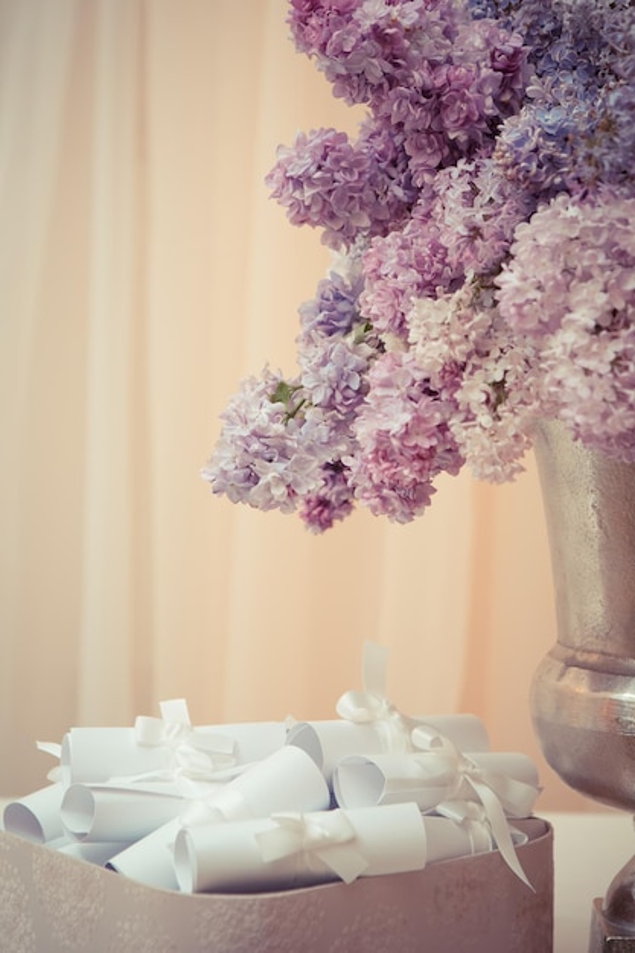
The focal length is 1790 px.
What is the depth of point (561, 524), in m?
1.117
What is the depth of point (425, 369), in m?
1.039
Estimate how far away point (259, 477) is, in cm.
109.4
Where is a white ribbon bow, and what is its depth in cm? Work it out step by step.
Location: (488, 793)
Opposite edges: (427, 726), (532, 888)
Span in the image = sqrt((532 - 427)^2 + (888 - 726)^2) = 193 px
True span ≈ 12.0 cm
Distance from the camera = focal length * true span / span in the image = 1790 * 12.0 / 193 = 111.3 cm
